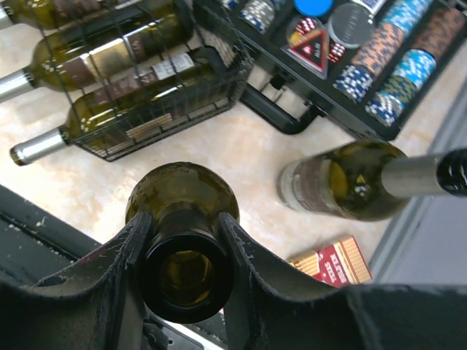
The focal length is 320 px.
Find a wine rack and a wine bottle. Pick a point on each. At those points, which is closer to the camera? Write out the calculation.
Wine rack: at (181, 111), depth ~ 40.1 cm
Wine bottle: at (357, 181), depth ~ 25.3 cm
Comparison: 25.3 < 40.1
Answer: wine bottle
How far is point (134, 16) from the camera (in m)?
0.39
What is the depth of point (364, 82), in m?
0.40
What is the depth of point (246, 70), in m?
0.33
